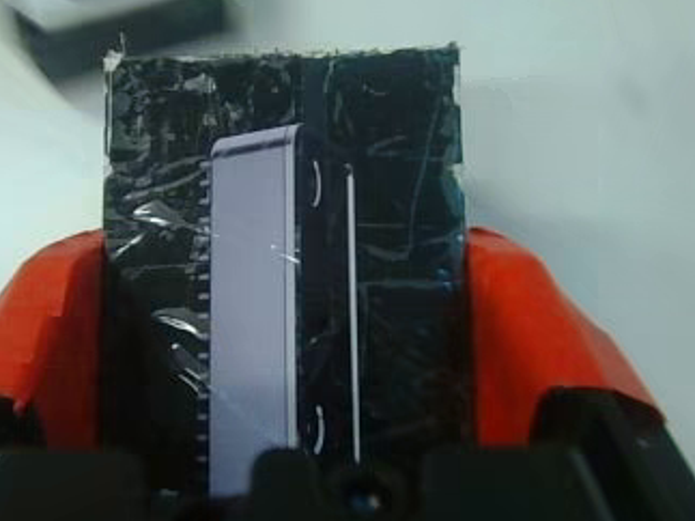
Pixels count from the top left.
whats closer to the camera the spot at pixel <20, 431> or the spot at pixel <54, 104>
Use a full sentence.
Between the spot at pixel <20, 431> and the spot at pixel <54, 104>, the lens is nearest to the spot at pixel <20, 431>.

Is the lid at <282, 272> nearer the camera than the spot at pixel <644, 321>, or is it the reverse? Use a full sentence.
Between the lid at <282, 272> and the spot at pixel <644, 321>, the one closer to the camera is the lid at <282, 272>.

what depth is the spot at pixel <52, 283> at
(Unit: cm) Use a full sentence.
The z-distance from the camera to the spot at pixel <52, 283> is 9.2 centimetres.

What is the distance between the spot at pixel <20, 431> and the lid at <282, 272>, measured point to point, in cm? Use a full sentence.
The distance separating the spot at pixel <20, 431> and the lid at <282, 272> is roughly 4.5 centimetres.

Of the spot at pixel <653, 222> and the spot at pixel <399, 373>, is the latter farther from the camera? Reply YES or NO.
NO

What's the range from the camera to the spot at pixel <330, 113>, in cm? Use a full sentence.
The distance between the lens and the spot at pixel <330, 113> is 10.9 centimetres.

Measure the spot at pixel <54, 104> to the spot at pixel <399, 373>, straight line. (Unit: cm) Use a full sentence.
The distance of the spot at pixel <54, 104> from the spot at pixel <399, 373> is about 10.4 centimetres.

